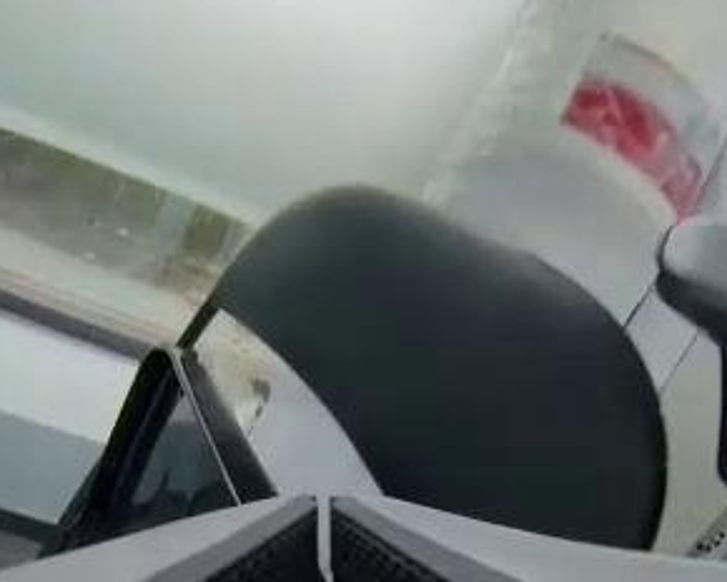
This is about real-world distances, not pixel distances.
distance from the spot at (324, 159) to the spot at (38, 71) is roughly 25.1 in
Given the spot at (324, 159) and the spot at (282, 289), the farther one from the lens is the spot at (324, 159).
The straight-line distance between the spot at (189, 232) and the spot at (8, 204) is 17.0 in.
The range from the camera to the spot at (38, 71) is 21.4 in.
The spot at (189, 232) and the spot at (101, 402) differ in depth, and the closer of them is the spot at (101, 402).
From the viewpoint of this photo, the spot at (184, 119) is 27.2 in away.
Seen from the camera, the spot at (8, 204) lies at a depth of 24.8 in.
